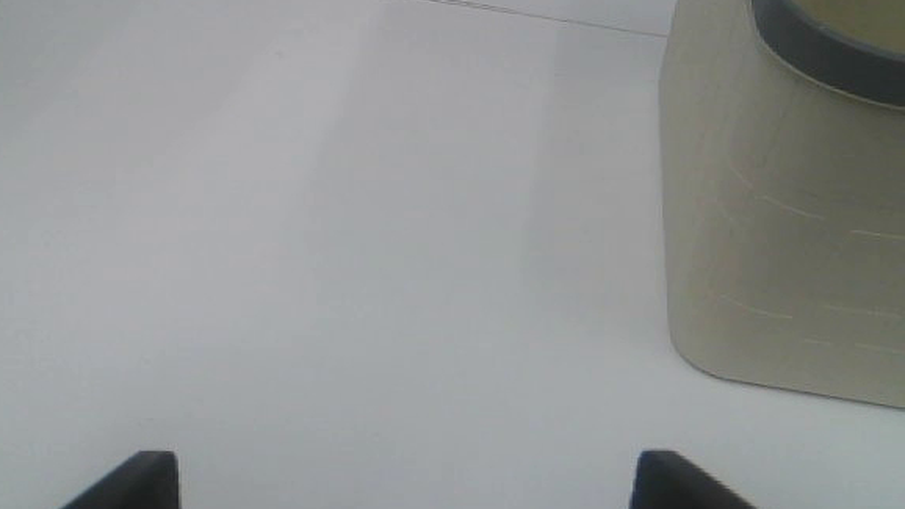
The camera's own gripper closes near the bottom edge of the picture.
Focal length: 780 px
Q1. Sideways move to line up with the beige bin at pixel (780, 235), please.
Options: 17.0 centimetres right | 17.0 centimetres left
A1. 17.0 centimetres right

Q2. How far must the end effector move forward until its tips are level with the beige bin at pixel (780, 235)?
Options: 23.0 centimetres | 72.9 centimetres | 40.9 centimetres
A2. 23.0 centimetres

